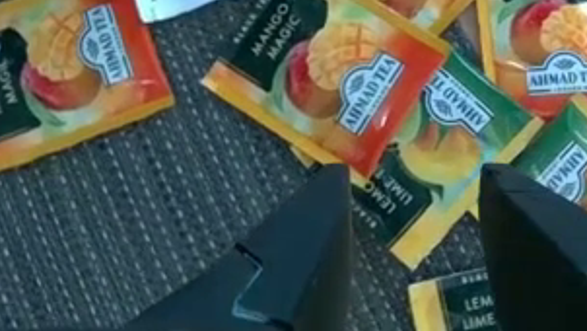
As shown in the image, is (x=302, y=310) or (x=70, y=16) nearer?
(x=302, y=310)

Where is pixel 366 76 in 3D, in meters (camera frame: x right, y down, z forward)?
(0.029, -0.035, 0.248)

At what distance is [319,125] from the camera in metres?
0.25

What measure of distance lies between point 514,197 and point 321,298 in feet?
0.11

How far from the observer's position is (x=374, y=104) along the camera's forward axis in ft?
0.81

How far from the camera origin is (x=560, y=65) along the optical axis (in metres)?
0.25

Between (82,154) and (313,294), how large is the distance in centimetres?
21.0

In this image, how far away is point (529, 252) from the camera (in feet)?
0.27

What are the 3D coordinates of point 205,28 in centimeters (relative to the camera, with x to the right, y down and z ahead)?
(-3.5, -5.6, 25.9)

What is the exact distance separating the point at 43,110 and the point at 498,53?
0.602 ft

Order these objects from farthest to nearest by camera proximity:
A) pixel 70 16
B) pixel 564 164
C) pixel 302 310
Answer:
pixel 70 16
pixel 564 164
pixel 302 310

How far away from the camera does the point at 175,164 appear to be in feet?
0.85

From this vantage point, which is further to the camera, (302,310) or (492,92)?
(492,92)

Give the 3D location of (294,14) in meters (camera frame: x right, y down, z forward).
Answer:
(0.001, -0.061, 0.253)

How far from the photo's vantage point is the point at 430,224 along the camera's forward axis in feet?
0.81

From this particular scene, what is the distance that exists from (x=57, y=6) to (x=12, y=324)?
12.4 cm

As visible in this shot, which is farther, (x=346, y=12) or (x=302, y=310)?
(x=346, y=12)

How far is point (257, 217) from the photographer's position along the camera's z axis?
255 mm

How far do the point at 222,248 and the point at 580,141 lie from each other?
14.7 centimetres

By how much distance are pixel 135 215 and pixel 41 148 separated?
0.148ft

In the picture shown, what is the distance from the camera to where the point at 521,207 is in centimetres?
8.5

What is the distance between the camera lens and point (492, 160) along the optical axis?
0.24 metres

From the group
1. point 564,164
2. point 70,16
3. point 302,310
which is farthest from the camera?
point 70,16
